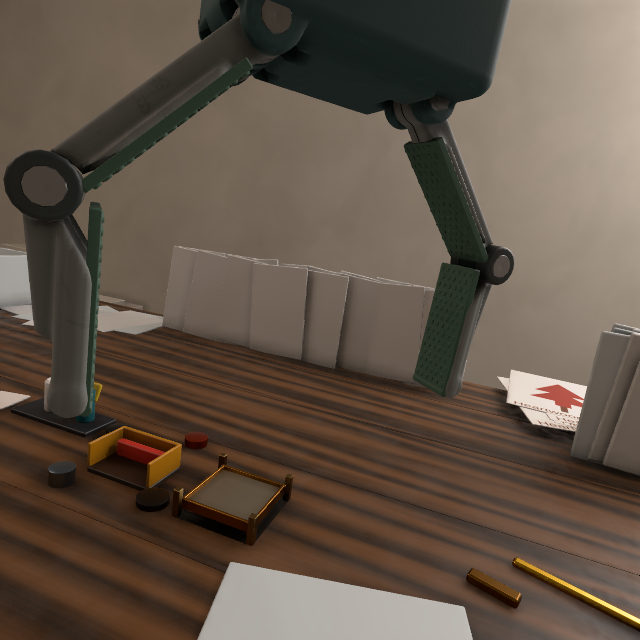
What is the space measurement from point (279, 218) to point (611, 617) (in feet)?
6.296

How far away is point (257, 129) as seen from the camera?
83.71 inches

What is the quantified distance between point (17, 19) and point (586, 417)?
3.204 metres

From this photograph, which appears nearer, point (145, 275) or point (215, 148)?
point (215, 148)

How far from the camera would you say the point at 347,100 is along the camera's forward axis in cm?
21.0

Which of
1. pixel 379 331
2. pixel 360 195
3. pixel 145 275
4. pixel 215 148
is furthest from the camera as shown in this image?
pixel 145 275

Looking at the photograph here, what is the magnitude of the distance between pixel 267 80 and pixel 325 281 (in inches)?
34.89

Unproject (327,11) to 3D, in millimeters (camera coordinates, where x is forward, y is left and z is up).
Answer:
(153, -2, 100)

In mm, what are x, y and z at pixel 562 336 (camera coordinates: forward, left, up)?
(1821, -940, -64)

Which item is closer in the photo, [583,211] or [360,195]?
[583,211]

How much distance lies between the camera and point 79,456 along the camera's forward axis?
23.37 inches

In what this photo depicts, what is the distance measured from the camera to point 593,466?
0.767 meters

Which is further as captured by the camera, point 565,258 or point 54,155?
point 565,258

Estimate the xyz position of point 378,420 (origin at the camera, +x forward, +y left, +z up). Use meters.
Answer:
(0.837, -0.104, -0.179)

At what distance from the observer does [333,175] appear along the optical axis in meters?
2.037

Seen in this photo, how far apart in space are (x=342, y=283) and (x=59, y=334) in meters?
0.942

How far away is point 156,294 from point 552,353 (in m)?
1.880

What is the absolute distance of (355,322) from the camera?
109.2cm

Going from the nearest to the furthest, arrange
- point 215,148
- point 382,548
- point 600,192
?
point 382,548, point 600,192, point 215,148

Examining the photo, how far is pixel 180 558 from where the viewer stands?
0.444 metres

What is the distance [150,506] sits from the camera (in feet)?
1.646

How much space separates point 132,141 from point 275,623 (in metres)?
0.385

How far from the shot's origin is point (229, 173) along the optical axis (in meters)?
2.204
